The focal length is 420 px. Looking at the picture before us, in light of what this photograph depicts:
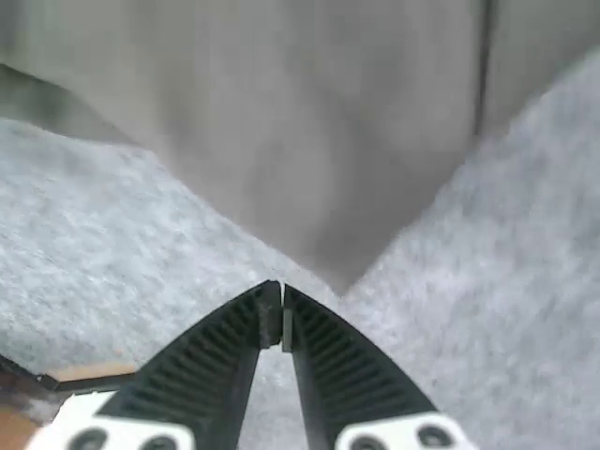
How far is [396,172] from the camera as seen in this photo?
0.516 feet

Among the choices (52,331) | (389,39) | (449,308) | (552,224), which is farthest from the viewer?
(52,331)

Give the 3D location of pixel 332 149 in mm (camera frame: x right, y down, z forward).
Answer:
(8, -28, 154)

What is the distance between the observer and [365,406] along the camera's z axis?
0.272 ft

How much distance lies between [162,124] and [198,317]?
0.09 metres

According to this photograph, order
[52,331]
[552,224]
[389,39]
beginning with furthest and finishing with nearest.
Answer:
[52,331]
[552,224]
[389,39]

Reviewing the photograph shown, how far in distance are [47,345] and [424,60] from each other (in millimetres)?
222

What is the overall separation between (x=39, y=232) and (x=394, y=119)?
155 mm

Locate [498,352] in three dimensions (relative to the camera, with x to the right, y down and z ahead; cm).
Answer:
(9.0, 6.0, 20.2)

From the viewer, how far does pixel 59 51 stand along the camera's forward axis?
0.465 ft

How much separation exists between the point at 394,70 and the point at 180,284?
12.8 centimetres

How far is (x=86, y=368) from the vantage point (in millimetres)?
226

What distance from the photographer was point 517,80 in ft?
0.45

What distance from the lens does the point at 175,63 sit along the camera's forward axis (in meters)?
0.14

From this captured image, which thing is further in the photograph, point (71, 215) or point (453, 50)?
point (71, 215)

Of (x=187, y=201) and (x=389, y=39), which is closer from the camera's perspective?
(x=389, y=39)

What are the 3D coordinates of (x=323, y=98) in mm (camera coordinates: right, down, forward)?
(5, -43, 144)

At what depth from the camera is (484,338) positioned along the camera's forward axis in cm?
19.8

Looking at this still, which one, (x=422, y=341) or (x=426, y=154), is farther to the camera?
(x=422, y=341)

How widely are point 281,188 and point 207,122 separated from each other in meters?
0.04

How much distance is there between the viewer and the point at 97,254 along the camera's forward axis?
0.611 feet

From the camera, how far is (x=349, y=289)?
187mm

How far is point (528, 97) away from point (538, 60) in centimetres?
1.2
